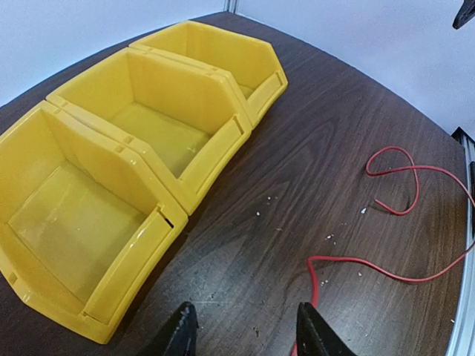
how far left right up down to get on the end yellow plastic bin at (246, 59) Needs 0 millimetres right and 115 millimetres up to point at the end yellow plastic bin at (246, 59).
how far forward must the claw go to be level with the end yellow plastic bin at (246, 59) 300 millimetres ahead.
